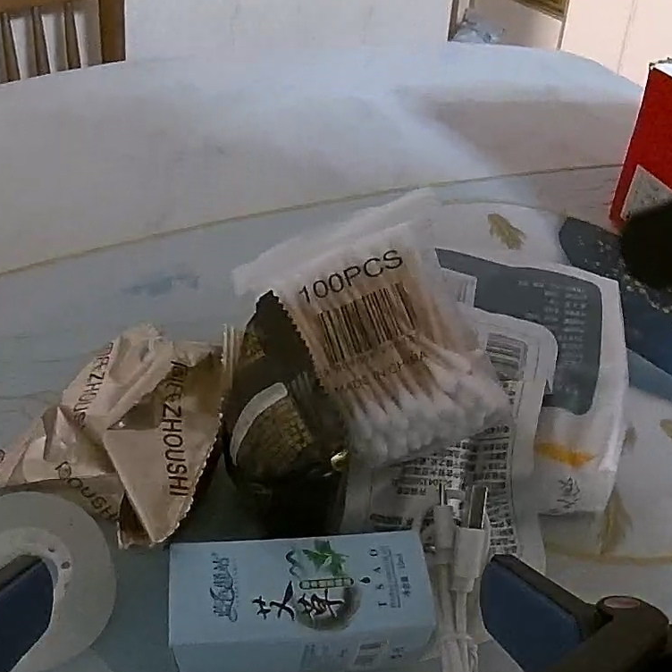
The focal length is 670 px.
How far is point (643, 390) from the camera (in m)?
0.28
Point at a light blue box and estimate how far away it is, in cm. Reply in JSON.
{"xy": [341, 602], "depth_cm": 17.1}
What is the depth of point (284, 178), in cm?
41.3
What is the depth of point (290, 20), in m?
1.20
